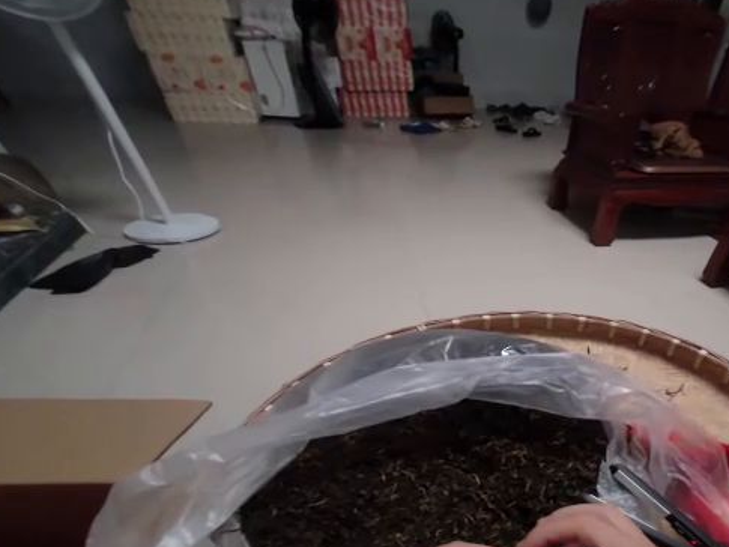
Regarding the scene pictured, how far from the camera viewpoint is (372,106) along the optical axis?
195.67 inches

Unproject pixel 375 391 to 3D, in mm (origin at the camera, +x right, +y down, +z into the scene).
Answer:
(7, 136, 410)

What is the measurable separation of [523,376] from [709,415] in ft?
1.11

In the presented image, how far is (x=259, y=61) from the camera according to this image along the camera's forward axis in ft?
14.51

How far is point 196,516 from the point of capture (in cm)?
39.4

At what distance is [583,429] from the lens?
1.348ft

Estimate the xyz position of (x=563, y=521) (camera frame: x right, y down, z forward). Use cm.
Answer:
(10.8, 18.6, 22.0)

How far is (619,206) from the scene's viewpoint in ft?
6.04

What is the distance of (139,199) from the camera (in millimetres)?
2240

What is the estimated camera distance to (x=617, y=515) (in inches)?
8.53

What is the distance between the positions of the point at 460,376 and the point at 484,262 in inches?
60.32

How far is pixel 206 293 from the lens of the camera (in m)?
1.91

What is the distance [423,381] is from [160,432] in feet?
1.37

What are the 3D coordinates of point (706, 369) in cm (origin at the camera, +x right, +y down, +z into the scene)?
(47.2, 16.6, 54.5)

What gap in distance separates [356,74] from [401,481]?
5017 millimetres

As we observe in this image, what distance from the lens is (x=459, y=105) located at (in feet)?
15.98
